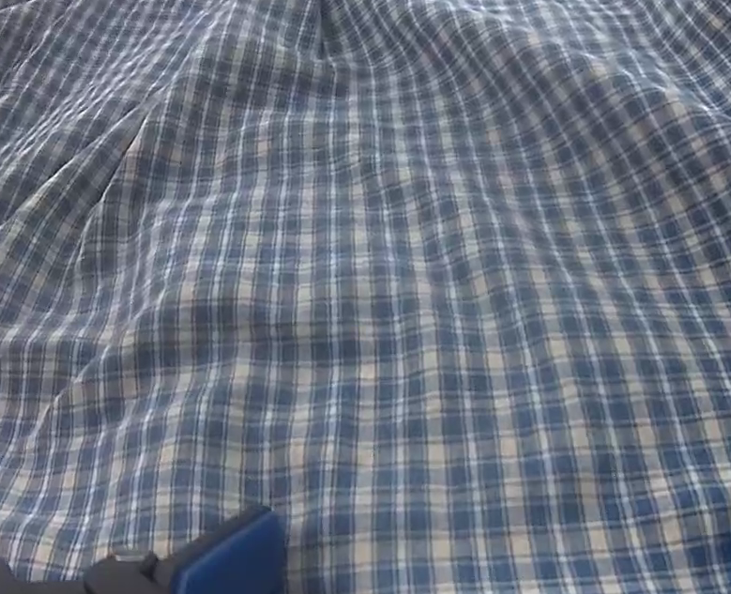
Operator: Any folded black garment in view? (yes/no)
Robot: No
Operator: Is the surface at (575, 169) more than 100 millimetres from where the picture was taken? (yes/no)
Robot: Yes
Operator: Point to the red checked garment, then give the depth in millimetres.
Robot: I can't tell, because I don't see any red checked garment.
Operator: Which of the surface at (166, 11) and the surface at (272, 565) is at the front, depth-wise?
Robot: The surface at (272, 565) is nearer.
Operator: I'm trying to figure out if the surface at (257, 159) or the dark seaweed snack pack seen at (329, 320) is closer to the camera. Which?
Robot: This photo doesn't show any dark seaweed snack pack.
Operator: Where in the image do you see the blue plaid shirt, and how far from the camera (in millimetres)?
Robot: (455, 211), 223 millimetres
